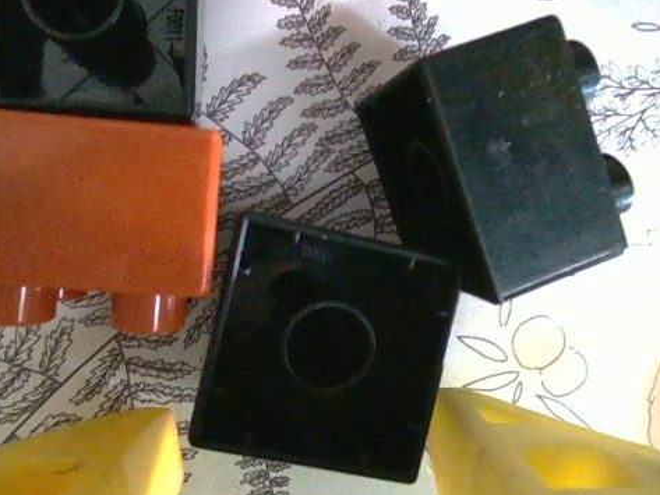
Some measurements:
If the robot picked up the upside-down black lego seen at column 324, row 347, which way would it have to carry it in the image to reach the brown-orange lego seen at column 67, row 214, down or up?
up
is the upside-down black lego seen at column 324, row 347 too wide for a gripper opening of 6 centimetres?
no
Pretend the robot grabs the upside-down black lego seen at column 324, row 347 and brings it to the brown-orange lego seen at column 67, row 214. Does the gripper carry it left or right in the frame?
left
